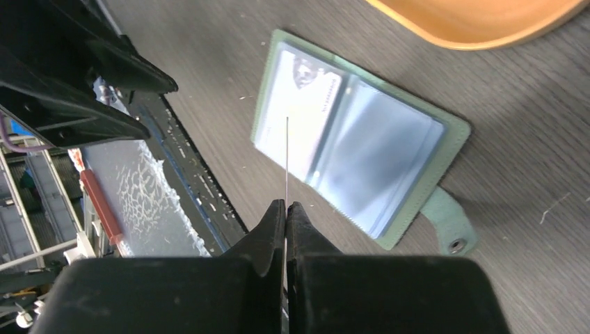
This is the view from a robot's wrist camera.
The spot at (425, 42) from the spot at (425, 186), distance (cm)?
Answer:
8.4 cm
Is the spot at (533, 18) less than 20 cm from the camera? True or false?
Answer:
true
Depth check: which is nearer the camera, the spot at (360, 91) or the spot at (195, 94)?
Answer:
the spot at (360, 91)
